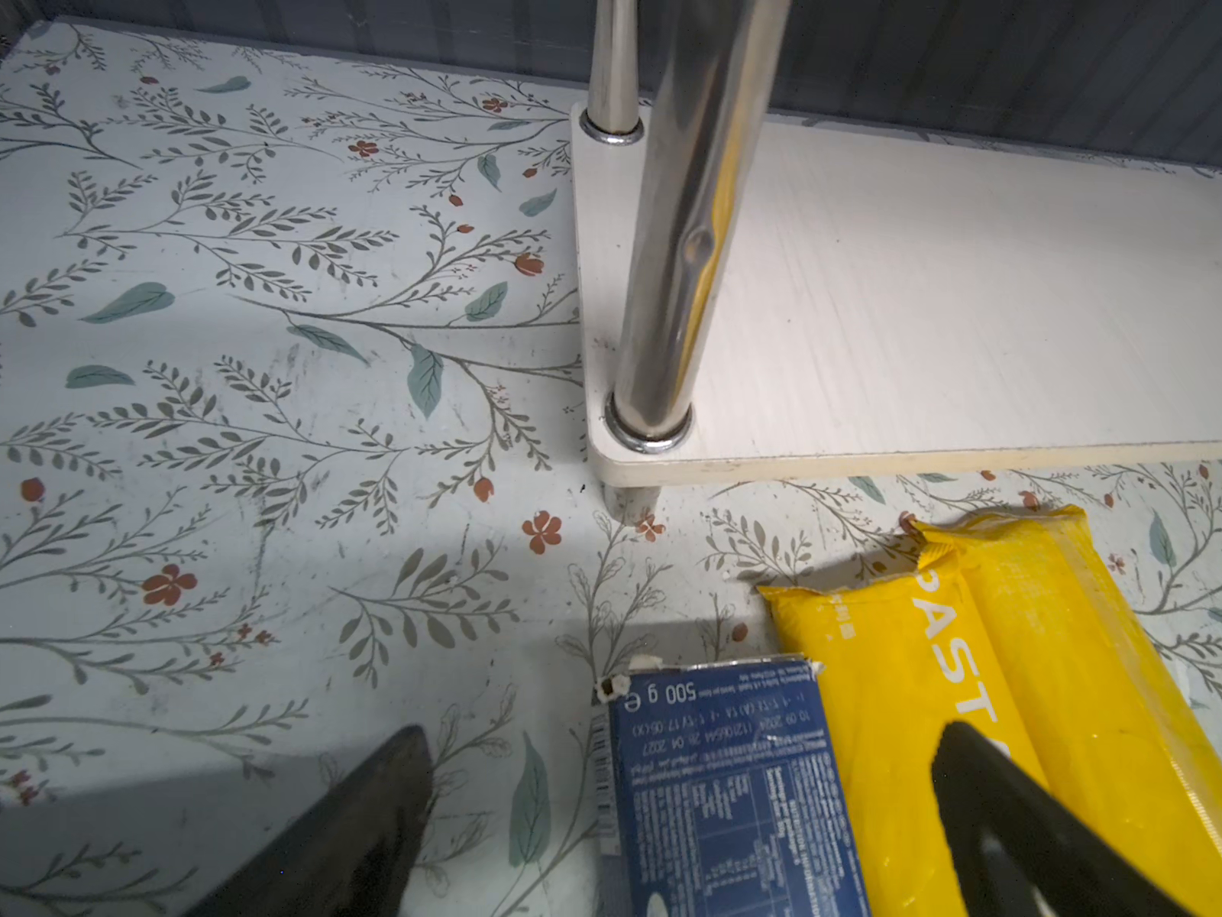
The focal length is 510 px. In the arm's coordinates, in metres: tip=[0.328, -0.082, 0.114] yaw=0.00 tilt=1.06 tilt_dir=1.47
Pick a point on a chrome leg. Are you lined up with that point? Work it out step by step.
Chrome leg: at (715, 90)
Going straight down, the gripper lands at: (640, 773)
Offset right in the picture ~ -0.006 m, after correcting for the viewing angle (in raw pixels, the point is right of the landing spot)
Offset up in the picture ~ 0.084 m
Picture right, in the arm's axes = (cos(yaw), sin(yaw)) = (cos(0.00), sin(0.00)) = (1.000, 0.000)
Picture up, in the arm's axes = (-sin(yaw), cos(yaw)) = (0.000, 1.000)
Move = offset right * picture right + offset up * picture up = -0.006 * (1.000, 0.000) + 0.084 * (0.000, 1.000) = (-0.006, 0.084) m
New position = tip + move = (0.328, -0.082) + (-0.006, 0.084) = (0.322, 0.002) m
Length of the move = sqrt((-0.006)**2 + 0.084**2) = 0.084 m
Lined up (within 0.02 m)? 0.084 >= 0.02, so no
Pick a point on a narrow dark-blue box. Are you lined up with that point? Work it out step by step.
Narrow dark-blue box: at (725, 819)
Going straight down, the gripper lands at: (640, 773)
Offset right in the picture ~ 0.025 m
Offset up in the picture ~ -0.011 m
Picture right, in the arm's axes = (cos(yaw), sin(yaw)) = (cos(0.00), sin(0.00)) = (1.000, 0.000)
Picture up, in the arm's axes = (-sin(yaw), cos(yaw)) = (0.000, 1.000)
Move = offset right * picture right + offset up * picture up = 0.025 * (1.000, 0.000) + (-0.011) * (0.000, 1.000) = (0.025, -0.011) m
New position = tip + move = (0.328, -0.082) + (0.025, -0.011) = (0.353, -0.093) m
Length of the move = sqrt(0.025**2 + (-0.011)**2) = 0.027 m
Lined up (within 0.02 m)? 0.027 >= 0.02, so no
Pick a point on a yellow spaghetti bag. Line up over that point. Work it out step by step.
Yellow spaghetti bag: at (1137, 775)
Going straight down, the gripper lands at: (640, 773)
Offset right in the picture ~ 0.179 m
Offset up in the picture ~ 0.001 m
Picture right, in the arm's axes = (cos(yaw), sin(yaw)) = (cos(0.00), sin(0.00)) = (1.000, 0.000)
Picture up, in the arm's axes = (-sin(yaw), cos(yaw)) = (0.000, 1.000)
Move = offset right * picture right + offset up * picture up = 0.179 * (1.000, 0.000) + 0.001 * (0.000, 1.000) = (0.179, 0.001) m
New position = tip + move = (0.328, -0.082) + (0.179, 0.001) = (0.507, -0.081) m
Length of the move = sqrt(0.179**2 + 0.001**2) = 0.179 m
Already lined up (within 0.02 m)? 0.179 >= 0.02, so no
